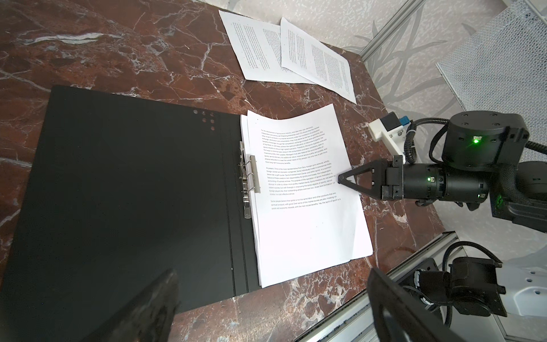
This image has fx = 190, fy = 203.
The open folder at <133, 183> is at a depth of 27 centimeters.
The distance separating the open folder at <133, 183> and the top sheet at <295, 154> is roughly 30 centimeters.
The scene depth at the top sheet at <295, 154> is 44 centimeters.
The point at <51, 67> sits 28 centimeters from the camera.
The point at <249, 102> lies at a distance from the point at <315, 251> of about 33 centimeters.
